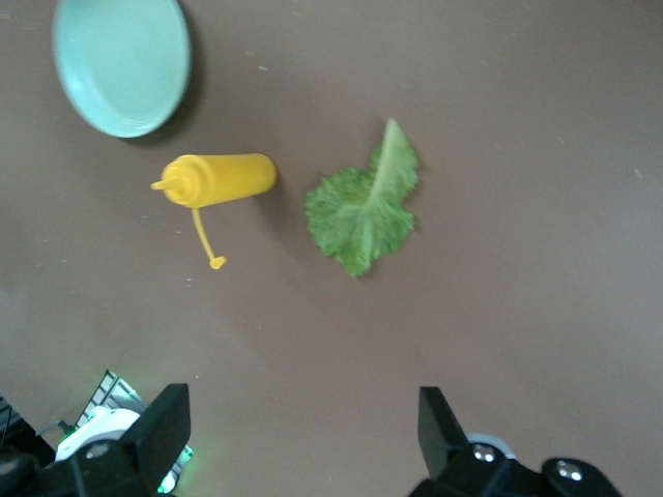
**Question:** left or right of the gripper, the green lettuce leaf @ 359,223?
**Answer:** right

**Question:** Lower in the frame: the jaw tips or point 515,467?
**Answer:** point 515,467

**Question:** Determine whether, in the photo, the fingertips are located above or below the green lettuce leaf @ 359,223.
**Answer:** below

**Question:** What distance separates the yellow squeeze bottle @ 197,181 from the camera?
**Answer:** 34.7 cm

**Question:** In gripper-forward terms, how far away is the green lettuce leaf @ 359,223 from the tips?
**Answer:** 28.4 cm

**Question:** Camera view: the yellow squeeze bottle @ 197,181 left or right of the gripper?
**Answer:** left

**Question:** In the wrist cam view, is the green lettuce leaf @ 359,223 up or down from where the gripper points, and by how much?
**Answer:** 5.7 cm up

